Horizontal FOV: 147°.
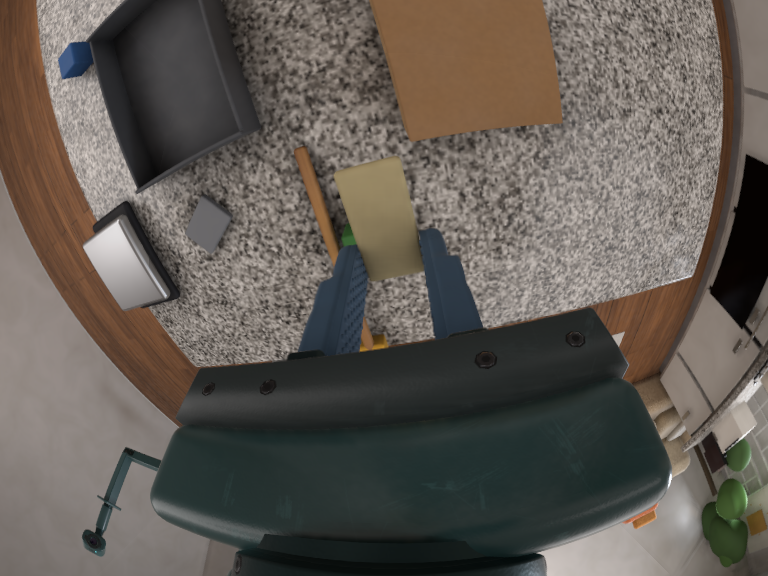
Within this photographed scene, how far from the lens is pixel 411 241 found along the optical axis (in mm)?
141

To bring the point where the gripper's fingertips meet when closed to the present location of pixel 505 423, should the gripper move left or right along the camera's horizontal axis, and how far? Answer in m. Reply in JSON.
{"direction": "right", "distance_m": 0.016}

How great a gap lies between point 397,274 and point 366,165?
5.7 cm

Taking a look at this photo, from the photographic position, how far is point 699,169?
248 mm

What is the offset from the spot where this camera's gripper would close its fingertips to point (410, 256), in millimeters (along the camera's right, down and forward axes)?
(9, 2, -6)

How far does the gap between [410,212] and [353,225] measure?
0.03m

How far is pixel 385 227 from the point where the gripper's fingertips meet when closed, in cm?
1.9

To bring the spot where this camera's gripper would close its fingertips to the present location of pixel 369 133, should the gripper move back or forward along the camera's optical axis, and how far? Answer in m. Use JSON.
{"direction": "forward", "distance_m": 0.128}

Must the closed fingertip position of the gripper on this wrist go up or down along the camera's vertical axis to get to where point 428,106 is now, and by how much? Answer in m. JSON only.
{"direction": "up", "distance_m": 0.107}

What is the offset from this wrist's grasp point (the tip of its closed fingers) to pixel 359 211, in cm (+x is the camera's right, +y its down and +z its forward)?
(-1.5, -1.7, -2.0)

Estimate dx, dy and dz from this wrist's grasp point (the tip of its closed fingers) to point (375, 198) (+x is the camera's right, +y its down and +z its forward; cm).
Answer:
(-0.8, -2.2, -2.3)

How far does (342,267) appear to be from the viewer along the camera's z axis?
0.430ft

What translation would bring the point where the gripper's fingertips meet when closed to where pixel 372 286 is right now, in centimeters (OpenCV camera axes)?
(-2.0, 1.5, 24.2)

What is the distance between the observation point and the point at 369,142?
285 millimetres

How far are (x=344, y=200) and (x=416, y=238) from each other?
0.04 metres

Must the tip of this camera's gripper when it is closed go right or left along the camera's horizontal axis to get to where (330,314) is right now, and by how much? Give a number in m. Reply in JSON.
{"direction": "left", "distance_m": 0.023}

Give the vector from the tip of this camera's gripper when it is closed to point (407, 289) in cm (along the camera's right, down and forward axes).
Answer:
(2.7, 1.9, 24.4)

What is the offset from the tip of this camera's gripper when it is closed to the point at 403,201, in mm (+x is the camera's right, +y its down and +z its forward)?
(4, -21, -23)

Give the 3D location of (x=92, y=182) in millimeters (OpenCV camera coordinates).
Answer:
(-456, -165, 288)

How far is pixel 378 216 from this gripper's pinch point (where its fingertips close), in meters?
0.03
